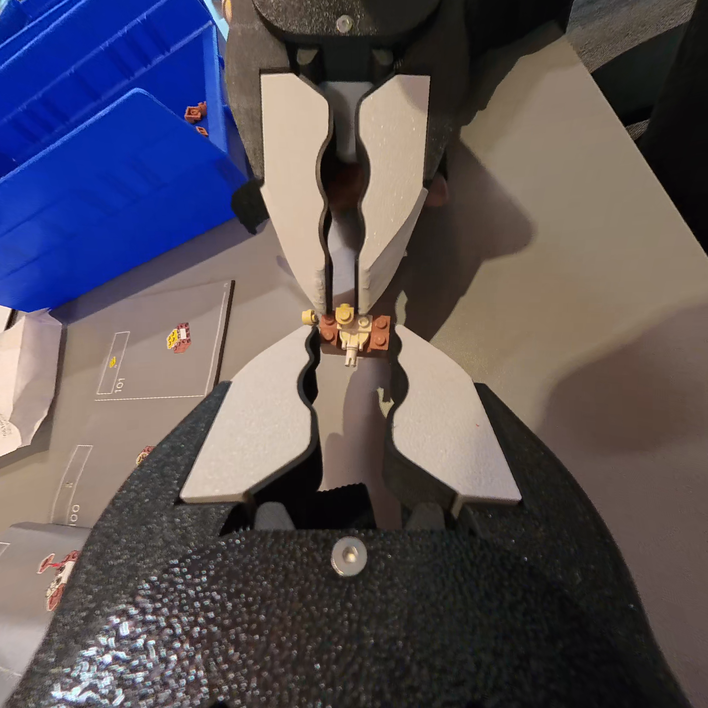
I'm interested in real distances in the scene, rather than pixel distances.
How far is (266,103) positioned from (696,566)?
0.786 feet

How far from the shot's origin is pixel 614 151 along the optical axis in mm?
171

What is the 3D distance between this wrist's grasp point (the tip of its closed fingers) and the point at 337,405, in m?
0.055

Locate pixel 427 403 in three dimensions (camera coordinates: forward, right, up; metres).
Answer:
(0.085, 0.021, -0.014)

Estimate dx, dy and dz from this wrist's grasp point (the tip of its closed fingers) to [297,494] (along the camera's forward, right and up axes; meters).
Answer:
(-0.071, -0.013, -0.045)

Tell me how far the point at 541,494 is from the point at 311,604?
0.050 m

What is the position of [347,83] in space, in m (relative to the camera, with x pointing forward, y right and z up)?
(0.128, -0.003, 0.117)

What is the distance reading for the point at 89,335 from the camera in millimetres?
278

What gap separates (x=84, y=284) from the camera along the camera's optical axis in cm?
29.1

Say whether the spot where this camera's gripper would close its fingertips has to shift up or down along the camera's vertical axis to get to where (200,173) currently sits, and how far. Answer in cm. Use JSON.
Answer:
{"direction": "up", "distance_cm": 12.1}

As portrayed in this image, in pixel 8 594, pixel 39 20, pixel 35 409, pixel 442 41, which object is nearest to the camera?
pixel 442 41

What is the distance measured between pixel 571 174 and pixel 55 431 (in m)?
0.424

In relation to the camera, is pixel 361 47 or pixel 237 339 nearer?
pixel 361 47

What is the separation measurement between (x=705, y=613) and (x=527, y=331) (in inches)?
4.78

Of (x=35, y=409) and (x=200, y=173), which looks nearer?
(x=200, y=173)

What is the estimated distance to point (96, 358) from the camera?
263 millimetres

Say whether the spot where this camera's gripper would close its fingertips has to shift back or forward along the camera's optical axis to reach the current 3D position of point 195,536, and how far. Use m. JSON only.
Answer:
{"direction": "back", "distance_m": 0.088}

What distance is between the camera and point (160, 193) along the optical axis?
0.223 m

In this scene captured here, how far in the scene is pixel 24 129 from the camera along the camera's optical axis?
322 mm

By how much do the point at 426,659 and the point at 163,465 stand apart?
62 millimetres

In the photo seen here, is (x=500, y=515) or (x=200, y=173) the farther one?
(x=200, y=173)

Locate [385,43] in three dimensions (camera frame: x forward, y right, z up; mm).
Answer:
(111, 12, 117)

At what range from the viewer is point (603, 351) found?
14.2 cm

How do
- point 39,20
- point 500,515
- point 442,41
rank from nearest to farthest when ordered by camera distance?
point 500,515 → point 442,41 → point 39,20

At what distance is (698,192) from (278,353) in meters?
0.235

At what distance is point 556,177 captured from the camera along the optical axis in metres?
0.178

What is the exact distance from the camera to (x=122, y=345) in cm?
25.7
